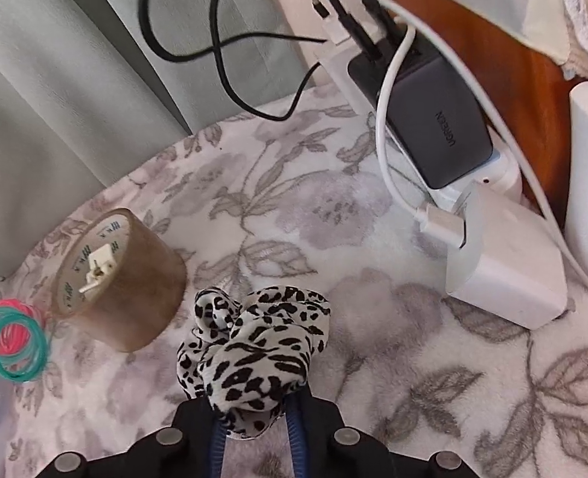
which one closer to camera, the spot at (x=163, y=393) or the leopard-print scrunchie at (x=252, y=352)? The leopard-print scrunchie at (x=252, y=352).
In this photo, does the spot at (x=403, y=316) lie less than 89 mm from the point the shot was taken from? No.
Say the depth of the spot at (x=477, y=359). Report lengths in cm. 12.4 cm.
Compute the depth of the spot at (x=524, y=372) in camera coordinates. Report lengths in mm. 111 mm.
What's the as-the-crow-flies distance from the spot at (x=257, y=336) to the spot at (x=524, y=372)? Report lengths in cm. 11.5 cm.
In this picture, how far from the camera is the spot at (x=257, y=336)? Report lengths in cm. 10.8 cm.
